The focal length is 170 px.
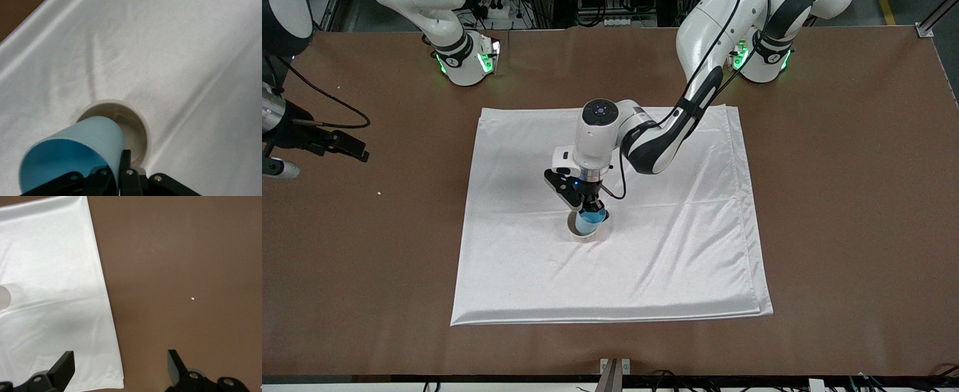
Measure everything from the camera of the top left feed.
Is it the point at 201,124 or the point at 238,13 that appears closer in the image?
the point at 201,124

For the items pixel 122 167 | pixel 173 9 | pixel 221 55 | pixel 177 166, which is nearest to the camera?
pixel 122 167

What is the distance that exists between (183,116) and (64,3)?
297 mm

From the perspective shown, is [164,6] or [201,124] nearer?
[201,124]

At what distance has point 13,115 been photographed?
29.1cm

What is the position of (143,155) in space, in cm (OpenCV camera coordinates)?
(1.6, 7.7, 22.6)

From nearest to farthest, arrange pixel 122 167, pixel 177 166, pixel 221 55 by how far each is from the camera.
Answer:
pixel 122 167 → pixel 177 166 → pixel 221 55

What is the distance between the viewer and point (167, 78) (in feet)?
0.928

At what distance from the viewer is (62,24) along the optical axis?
1.045 feet

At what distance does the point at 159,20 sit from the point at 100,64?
0.133 m

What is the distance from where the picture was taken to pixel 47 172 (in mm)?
153

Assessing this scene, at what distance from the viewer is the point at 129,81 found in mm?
287

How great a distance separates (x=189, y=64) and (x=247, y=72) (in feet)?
0.304

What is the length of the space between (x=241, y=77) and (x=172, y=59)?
115mm

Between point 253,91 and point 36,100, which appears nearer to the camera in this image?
point 253,91

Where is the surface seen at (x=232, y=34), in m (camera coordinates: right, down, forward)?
(0.173, -0.108, 0.289)

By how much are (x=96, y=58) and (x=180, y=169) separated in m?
0.228

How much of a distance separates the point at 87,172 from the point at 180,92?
7.13 inches

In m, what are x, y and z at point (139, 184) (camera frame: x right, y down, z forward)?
(0.005, 0.051, 0.099)

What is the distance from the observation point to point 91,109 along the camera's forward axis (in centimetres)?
20.0

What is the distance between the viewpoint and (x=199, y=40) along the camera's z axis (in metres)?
0.292

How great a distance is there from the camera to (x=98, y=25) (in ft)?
1.026

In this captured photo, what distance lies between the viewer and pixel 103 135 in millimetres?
146
